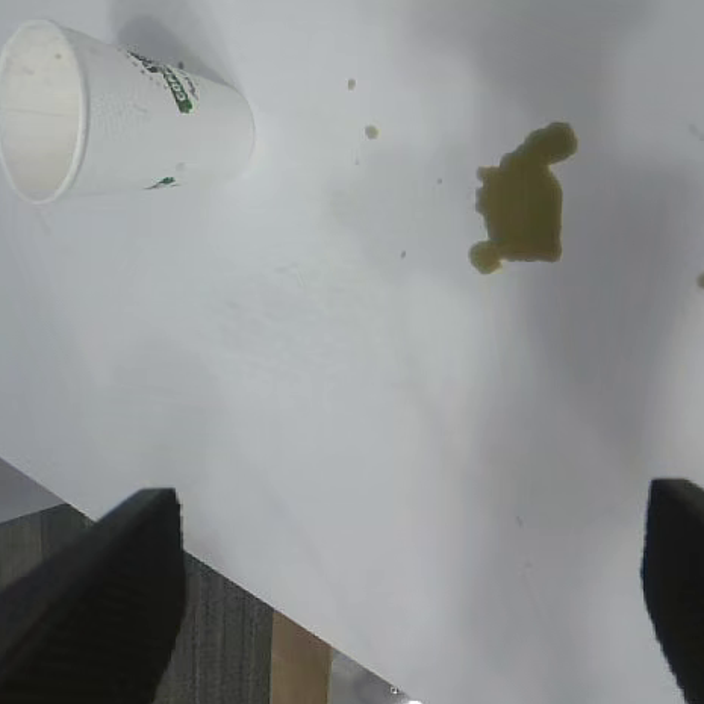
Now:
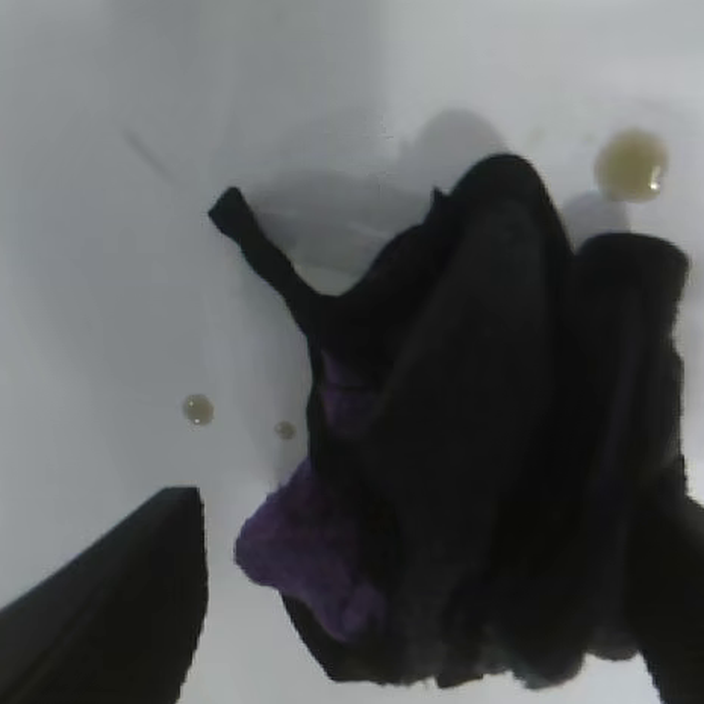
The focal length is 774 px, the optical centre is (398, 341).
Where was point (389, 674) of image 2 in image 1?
out of view
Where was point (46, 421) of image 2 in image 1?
[604, 293]
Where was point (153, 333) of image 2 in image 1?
[685, 236]
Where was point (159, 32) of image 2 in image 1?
out of view
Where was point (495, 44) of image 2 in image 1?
out of view
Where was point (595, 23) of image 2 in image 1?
out of view
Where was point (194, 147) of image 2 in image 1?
out of view
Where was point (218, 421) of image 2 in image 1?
out of view
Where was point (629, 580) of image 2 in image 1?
on the gripper
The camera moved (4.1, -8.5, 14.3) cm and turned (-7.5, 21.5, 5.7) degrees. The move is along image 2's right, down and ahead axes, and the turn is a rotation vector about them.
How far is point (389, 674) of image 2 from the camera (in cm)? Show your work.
Match in image 1: out of view, so can't triangulate
Depth by eye ≈ 13.5 cm
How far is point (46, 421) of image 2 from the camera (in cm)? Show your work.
Match in image 1: (604, 293)
Lens distortion: small
With the camera's turn undone = (604, 293) rotated by (7.5, -21.5, -5.7) degrees = (299, 186)
Parallax in x = 299 − 46 = 253 px
Pixels from centre = 299 − 398 = -99 px
Depth = (focal length × move right − pixels from centre × move ahead) / parallax = (774 × 4.1 − (-99) × 14.3) / 253 = (3173.4 − (-1415.7)) / 253 = 4589.1 / 253 = 18.1 cm
